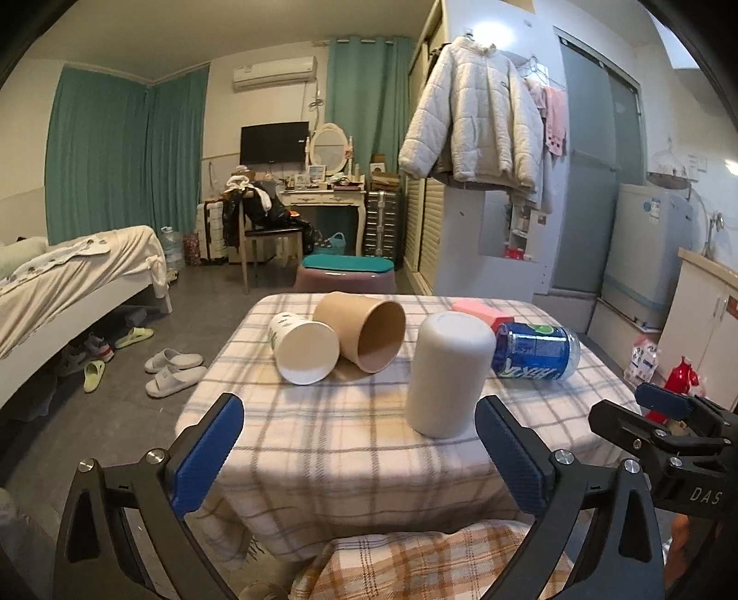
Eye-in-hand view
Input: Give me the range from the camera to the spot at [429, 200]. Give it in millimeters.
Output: 1780 mm
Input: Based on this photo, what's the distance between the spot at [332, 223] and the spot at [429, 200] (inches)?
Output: 40.5 in
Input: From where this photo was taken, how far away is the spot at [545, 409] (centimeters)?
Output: 25.5 cm
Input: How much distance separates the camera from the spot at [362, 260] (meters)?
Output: 0.963 m
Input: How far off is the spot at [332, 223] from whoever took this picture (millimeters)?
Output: 2512 mm
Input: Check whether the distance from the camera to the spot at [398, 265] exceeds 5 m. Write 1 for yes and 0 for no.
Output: 0
